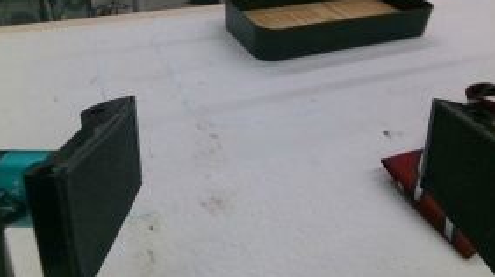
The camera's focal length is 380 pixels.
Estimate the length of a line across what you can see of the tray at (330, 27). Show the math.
Actual size ≈ 20.2 cm
Opposite edges: (228, 30), (431, 9)
Size in the image = √((431 − 228)² + (30 − 9)²) = 204 px
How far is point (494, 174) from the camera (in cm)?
7.7
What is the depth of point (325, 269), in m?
0.171
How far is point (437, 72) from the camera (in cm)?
32.9
